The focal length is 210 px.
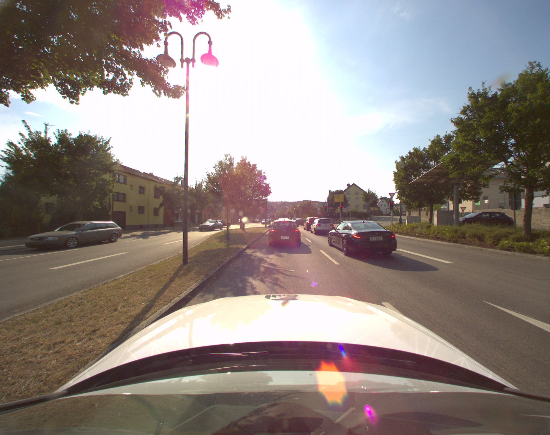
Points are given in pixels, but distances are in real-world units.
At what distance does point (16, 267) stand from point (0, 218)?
1850 cm

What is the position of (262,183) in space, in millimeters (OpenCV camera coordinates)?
(-1833, -3716, 23467)

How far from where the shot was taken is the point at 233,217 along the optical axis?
7688cm

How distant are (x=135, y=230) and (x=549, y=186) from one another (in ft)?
113

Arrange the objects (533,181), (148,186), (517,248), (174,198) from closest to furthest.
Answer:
(517,248) < (533,181) < (174,198) < (148,186)

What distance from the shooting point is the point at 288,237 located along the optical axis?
1072 cm

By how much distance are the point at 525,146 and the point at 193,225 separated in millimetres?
44764

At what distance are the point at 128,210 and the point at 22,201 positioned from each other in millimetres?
8509

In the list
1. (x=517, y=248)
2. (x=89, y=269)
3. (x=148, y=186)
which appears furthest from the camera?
(x=148, y=186)

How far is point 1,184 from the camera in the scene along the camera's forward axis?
18324 millimetres

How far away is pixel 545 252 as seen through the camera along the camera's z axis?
7079 millimetres

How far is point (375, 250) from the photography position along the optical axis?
7.24m

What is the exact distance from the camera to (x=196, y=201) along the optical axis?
119 feet

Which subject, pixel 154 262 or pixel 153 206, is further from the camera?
pixel 153 206

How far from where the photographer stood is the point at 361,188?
2903 inches

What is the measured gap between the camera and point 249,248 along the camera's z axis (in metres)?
10.7

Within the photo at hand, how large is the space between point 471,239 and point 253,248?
35.5 ft

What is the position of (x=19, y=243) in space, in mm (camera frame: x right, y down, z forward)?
(-16591, 1701, 13160)

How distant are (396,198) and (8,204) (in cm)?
4340

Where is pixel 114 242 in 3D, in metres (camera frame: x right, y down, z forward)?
(-11.25, 1.76, 14.08)

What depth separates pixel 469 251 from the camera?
8.70 metres

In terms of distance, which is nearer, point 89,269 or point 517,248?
point 89,269

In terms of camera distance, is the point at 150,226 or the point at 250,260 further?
the point at 150,226
